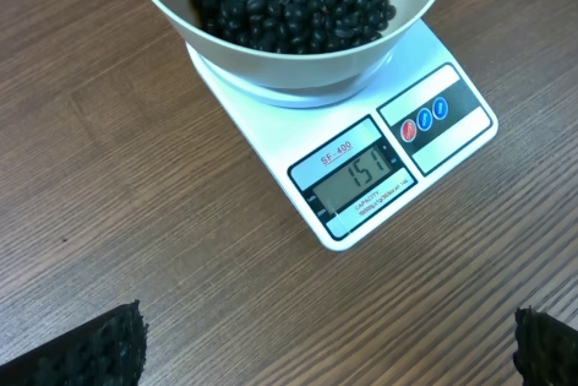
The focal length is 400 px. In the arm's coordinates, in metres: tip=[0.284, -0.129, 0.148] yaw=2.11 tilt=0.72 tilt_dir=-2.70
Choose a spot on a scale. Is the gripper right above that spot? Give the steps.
Scale: at (356, 178)
Spot straight below the gripper: (315, 307)
Offset right in the picture ≈ 0.023 m
Offset up in the picture ≈ 0.079 m
Picture right, in the arm's axes = (cos(yaw), sin(yaw)) = (cos(2.11), sin(2.11)) = (-0.513, 0.858)
Picture up, in the arm's axes = (-sin(yaw), cos(yaw)) = (-0.858, -0.513)
Move = offset right · picture right + offset up · picture up = 0.023 · (-0.513, 0.858) + 0.079 · (-0.858, -0.513) = (-0.080, -0.021) m
New position = tip + move = (0.284, -0.129) + (-0.080, -0.021) = (0.204, -0.150) m
Distance to move = √((-0.080)² + (-0.021)²) = 0.083 m
Lined up (within 0.02 m)? 0.083 ≥ 0.02, so no
